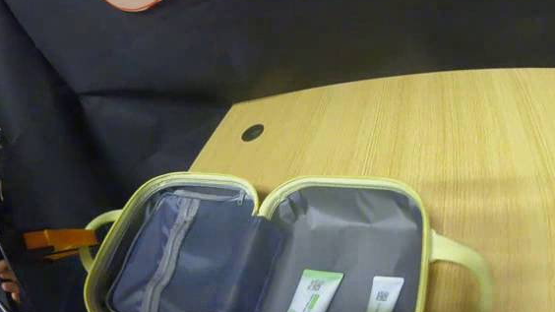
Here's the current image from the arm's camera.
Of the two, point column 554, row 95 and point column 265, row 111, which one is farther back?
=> point column 265, row 111
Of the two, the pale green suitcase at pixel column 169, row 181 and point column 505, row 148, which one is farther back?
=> the pale green suitcase at pixel column 169, row 181
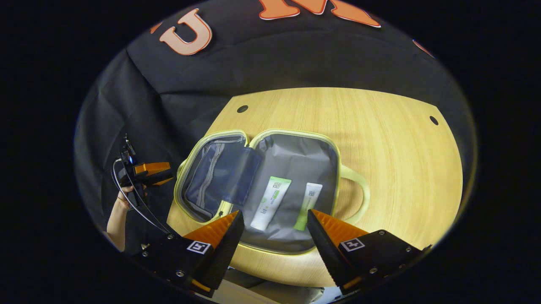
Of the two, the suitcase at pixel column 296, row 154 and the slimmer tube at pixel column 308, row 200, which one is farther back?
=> the suitcase
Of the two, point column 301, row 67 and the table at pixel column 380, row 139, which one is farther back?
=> point column 301, row 67
